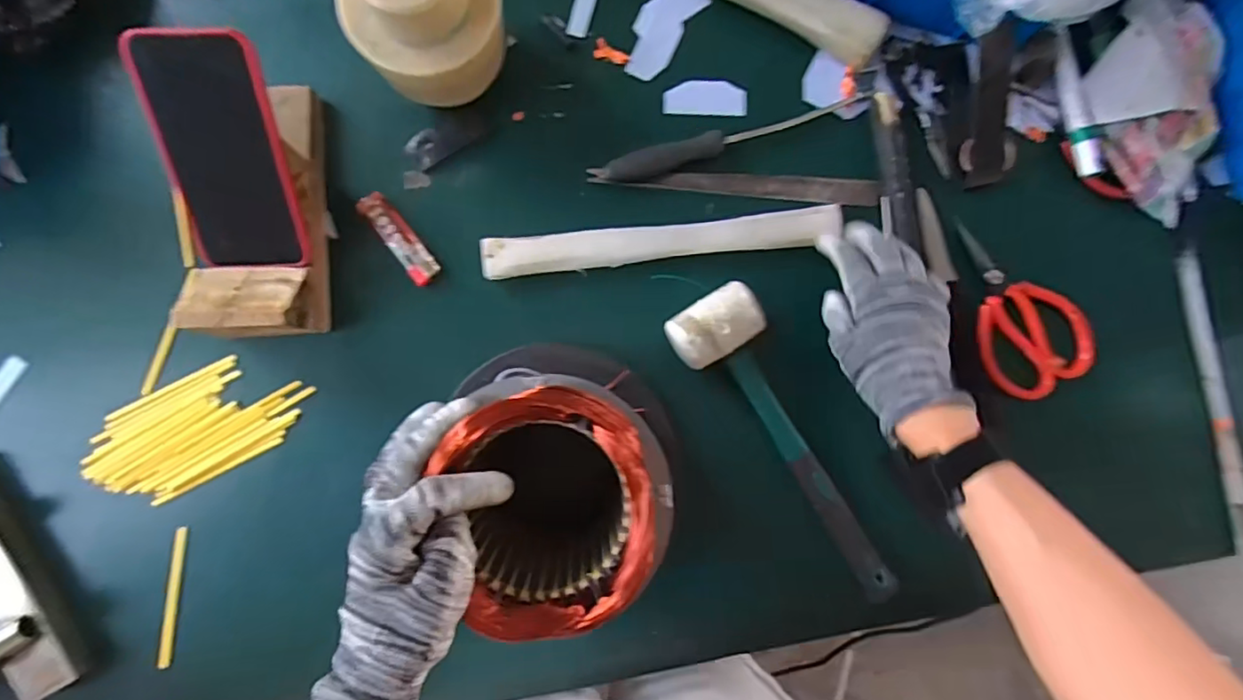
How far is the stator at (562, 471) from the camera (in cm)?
40.4
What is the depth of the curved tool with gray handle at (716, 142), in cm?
50.4
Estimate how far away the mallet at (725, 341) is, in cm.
48.0
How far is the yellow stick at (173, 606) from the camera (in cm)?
47.3
